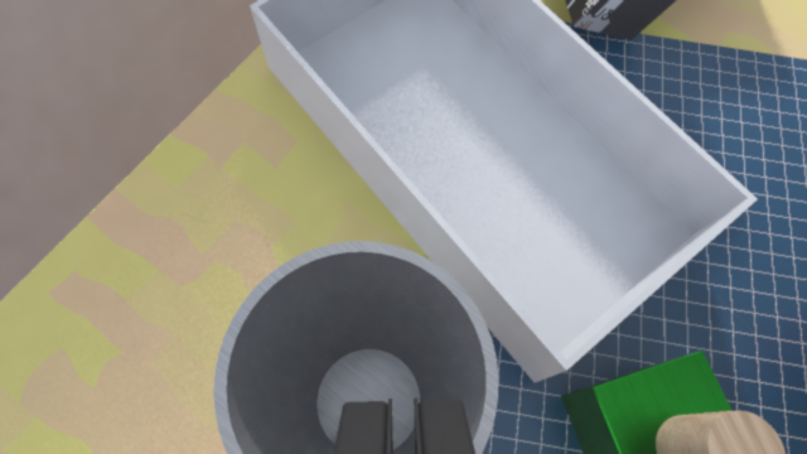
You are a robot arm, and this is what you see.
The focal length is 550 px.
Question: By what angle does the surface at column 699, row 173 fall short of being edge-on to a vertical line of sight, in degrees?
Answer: About 0°.

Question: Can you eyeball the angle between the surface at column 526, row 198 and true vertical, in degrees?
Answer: About 90°.

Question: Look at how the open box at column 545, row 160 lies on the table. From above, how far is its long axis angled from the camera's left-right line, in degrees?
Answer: About 52°.

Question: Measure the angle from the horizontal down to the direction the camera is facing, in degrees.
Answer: About 69°.

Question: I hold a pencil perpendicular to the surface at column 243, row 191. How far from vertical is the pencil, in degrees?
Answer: About 0°.

